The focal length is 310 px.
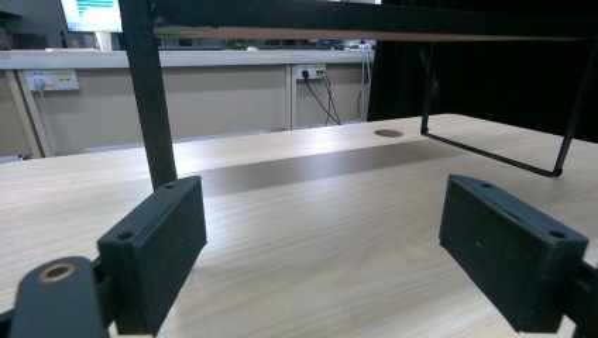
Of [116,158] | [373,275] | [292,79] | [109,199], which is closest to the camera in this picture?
[373,275]

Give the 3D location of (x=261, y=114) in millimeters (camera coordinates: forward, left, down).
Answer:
(1457, 176, -262)

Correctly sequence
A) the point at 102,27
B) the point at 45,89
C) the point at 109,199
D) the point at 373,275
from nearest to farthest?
the point at 373,275, the point at 109,199, the point at 45,89, the point at 102,27

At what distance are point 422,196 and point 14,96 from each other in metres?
1.434

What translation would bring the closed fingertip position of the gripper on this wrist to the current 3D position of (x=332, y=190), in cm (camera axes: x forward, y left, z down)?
(14.5, -1.9, 1.0)

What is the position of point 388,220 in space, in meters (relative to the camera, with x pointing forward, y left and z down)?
(0.214, -0.063, 0.035)

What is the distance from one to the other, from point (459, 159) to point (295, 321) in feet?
0.910

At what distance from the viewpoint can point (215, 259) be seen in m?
0.173

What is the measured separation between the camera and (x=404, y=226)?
208mm

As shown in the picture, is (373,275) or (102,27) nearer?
(373,275)

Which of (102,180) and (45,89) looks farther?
(45,89)

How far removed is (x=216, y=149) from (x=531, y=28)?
1.014ft

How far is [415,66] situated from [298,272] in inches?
51.25

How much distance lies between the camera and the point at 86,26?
3.373m

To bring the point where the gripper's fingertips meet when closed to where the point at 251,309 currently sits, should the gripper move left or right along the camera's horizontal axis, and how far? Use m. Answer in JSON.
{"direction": "left", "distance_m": 0.031}

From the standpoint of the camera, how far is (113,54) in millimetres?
1165

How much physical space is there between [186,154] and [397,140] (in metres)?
0.262

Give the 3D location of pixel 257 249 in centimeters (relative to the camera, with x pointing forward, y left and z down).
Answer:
(18.3, 2.5, 4.8)

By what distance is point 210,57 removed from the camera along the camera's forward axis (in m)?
1.279

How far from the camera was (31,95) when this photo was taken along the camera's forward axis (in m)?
1.107

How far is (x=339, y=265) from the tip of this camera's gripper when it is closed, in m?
0.073

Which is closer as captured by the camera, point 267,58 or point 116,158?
point 116,158

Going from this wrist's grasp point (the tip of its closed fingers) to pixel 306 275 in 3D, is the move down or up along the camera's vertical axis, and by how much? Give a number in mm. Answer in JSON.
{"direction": "down", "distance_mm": 48}

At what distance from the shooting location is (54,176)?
290 mm

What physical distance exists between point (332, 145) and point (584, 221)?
23.8 centimetres

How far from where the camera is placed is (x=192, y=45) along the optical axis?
157.4 cm

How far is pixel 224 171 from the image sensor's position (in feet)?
0.977
